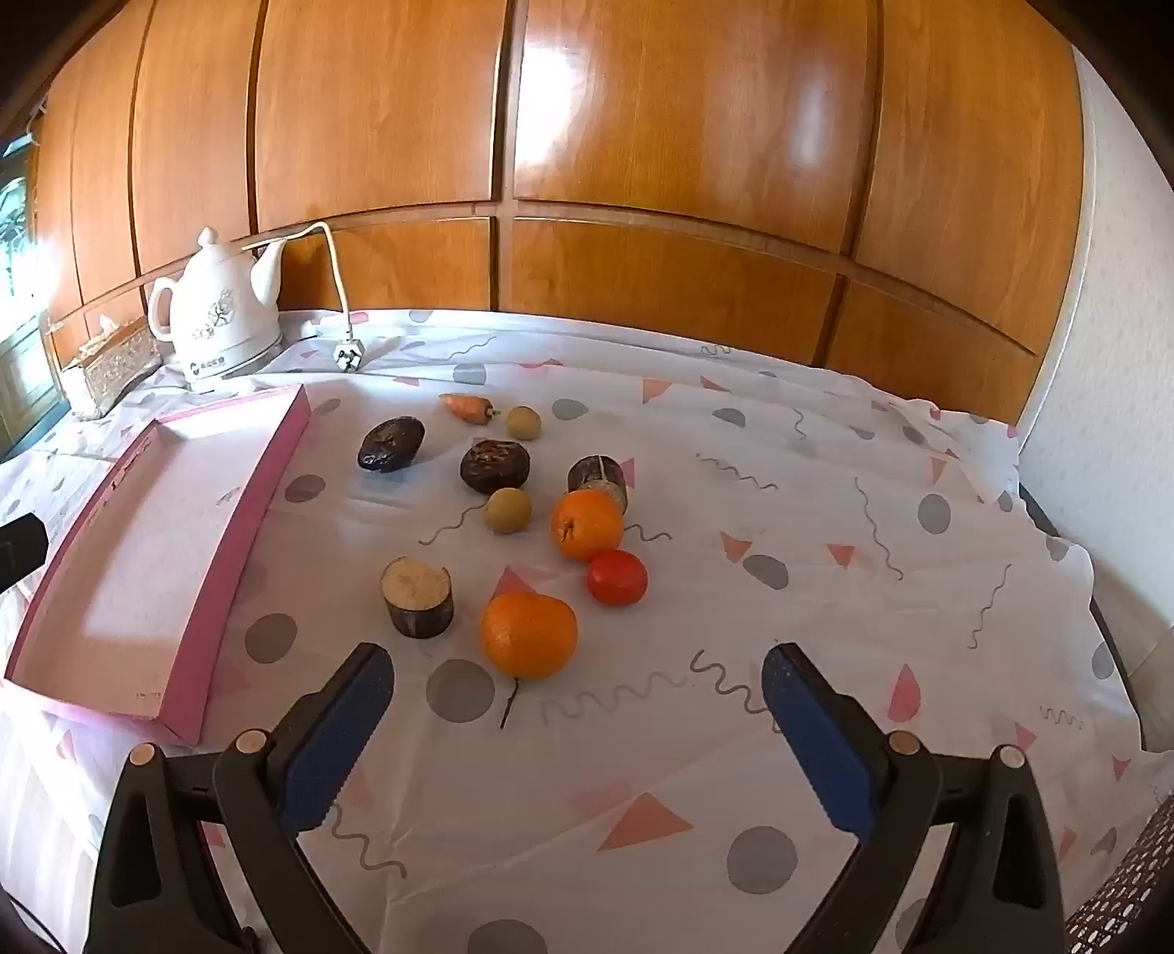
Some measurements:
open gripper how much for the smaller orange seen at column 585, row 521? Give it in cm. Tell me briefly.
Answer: My estimate is 3.8 centimeters.
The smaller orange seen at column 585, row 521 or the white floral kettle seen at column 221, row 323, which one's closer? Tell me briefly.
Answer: The smaller orange is closer to the camera.
